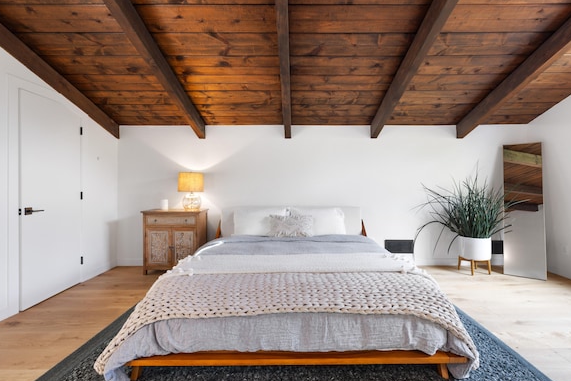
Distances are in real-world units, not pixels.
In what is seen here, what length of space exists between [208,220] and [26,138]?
2.06 meters

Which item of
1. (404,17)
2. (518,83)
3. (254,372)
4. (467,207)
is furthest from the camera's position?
(467,207)

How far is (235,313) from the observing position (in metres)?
1.66

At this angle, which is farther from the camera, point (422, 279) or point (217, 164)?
point (217, 164)

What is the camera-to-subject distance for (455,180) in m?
4.02

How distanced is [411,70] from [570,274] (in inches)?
120

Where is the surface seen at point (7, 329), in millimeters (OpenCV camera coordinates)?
(-2123, 1061, 2428)

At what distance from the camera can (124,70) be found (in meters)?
3.06

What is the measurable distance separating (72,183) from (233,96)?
2.01 m

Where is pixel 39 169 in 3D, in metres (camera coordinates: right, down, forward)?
(-2.34, -0.20, 2.98)

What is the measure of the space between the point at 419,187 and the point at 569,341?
2259mm

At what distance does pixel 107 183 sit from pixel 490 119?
16.6 feet

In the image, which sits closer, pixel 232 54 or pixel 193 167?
pixel 232 54

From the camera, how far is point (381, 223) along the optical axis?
408cm

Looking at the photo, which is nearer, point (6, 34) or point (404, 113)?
point (6, 34)

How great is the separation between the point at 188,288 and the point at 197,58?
2161 mm

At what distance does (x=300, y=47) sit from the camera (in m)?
2.73

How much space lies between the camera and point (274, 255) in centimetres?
245

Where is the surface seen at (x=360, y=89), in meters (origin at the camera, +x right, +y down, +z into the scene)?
(0.83, -1.12, 3.30)

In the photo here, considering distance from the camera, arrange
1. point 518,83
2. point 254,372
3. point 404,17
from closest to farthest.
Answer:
point 254,372 < point 404,17 < point 518,83

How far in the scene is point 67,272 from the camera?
335 centimetres

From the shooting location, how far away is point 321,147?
4085mm

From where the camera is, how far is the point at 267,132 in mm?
4103
